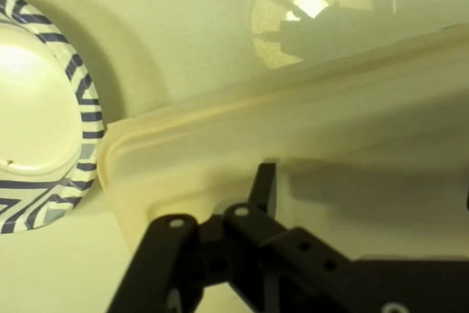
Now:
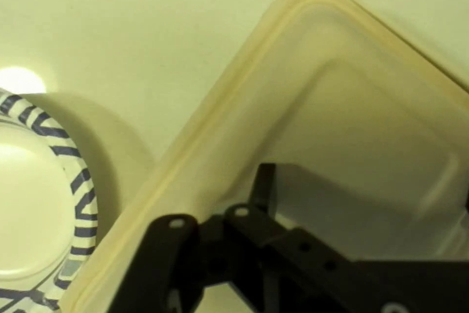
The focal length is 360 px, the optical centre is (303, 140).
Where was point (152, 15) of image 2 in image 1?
out of view
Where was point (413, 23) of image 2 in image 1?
out of view
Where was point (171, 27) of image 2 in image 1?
out of view
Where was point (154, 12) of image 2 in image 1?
out of view
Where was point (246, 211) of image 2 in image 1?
on the gripper
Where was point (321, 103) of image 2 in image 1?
out of view
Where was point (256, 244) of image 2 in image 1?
on the gripper
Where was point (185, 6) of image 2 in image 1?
out of view
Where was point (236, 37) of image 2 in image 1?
out of view
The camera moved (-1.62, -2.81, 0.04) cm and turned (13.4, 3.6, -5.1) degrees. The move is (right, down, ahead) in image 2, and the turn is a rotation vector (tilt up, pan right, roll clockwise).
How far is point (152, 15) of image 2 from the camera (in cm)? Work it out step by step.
In image 1: out of view, so can't triangulate
Estimated depth: about 22.6 cm
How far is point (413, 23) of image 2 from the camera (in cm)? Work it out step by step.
In image 1: out of view, so can't triangulate
Estimated depth: about 22.8 cm
